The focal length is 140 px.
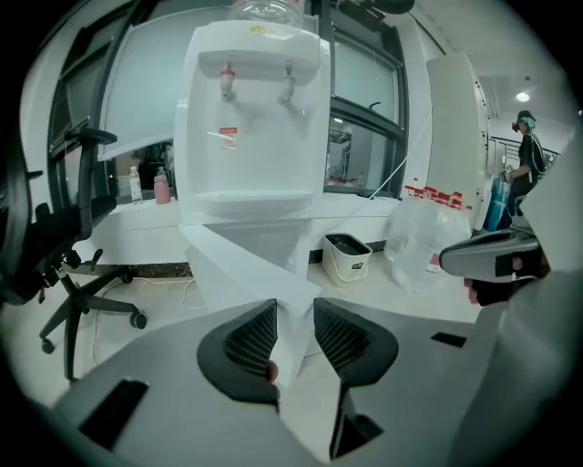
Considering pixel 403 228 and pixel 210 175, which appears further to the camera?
pixel 403 228

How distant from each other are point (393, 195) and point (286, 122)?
1.380 meters

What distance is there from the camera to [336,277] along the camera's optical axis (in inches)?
23.67

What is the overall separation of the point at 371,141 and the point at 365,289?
4.342 feet

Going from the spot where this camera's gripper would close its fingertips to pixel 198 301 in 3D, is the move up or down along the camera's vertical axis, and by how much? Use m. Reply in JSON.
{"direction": "down", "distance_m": 0.240}

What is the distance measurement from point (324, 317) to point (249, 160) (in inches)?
10.96

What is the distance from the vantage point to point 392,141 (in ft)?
3.400

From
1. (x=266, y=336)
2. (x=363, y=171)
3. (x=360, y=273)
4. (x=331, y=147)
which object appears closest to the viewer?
(x=266, y=336)

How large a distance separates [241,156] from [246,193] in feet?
0.257

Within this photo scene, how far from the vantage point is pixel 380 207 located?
788 millimetres

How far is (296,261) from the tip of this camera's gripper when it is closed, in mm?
289

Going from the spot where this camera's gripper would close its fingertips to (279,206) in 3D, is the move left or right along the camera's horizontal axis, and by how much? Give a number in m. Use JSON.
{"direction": "left", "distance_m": 0.031}

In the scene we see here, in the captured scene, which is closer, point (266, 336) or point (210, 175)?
point (266, 336)

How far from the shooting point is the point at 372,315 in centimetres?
6.9

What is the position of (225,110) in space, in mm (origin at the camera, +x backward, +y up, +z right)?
(-194, 229, -124)

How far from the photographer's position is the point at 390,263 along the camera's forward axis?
0.787 meters

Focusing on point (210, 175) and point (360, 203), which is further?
point (360, 203)

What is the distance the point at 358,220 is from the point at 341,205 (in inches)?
6.42

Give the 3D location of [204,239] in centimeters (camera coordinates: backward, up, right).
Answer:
(-19.3, -1.1, -13.5)

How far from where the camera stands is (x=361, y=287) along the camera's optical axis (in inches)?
24.01

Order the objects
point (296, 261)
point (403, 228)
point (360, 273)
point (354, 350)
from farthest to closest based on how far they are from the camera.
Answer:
point (403, 228) > point (360, 273) > point (296, 261) > point (354, 350)

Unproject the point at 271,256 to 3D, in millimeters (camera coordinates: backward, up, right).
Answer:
(-412, -75, -62)

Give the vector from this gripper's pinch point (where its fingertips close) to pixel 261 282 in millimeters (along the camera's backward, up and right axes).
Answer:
(-22, 3, -38)

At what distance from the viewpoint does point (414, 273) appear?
542 millimetres

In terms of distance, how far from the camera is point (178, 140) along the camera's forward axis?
0.171 meters

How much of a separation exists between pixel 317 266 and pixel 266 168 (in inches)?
24.52

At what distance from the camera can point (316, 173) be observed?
10.62 inches
